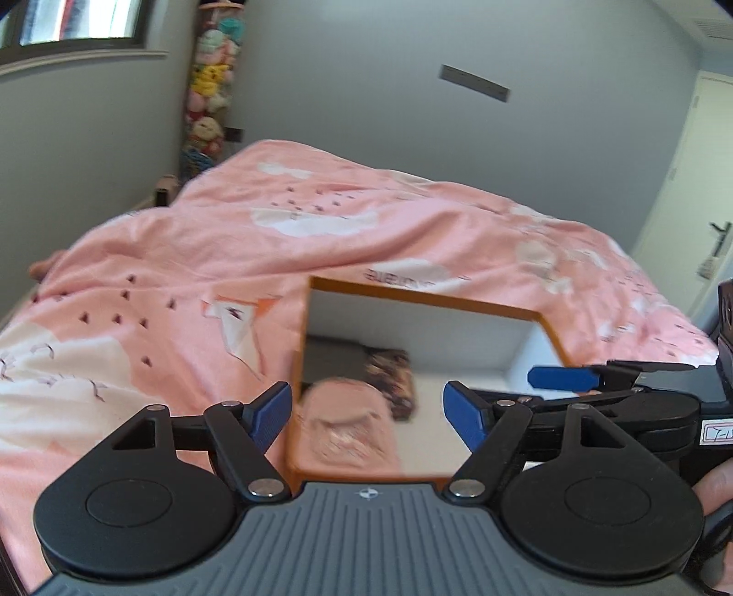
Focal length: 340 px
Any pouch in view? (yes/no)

yes

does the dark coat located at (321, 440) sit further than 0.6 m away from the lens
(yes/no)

There isn't a dark coat in this view.

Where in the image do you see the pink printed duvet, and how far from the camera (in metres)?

(275, 239), 0.5 m

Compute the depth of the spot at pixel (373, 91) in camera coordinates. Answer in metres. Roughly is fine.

Depth: 1.7 m.

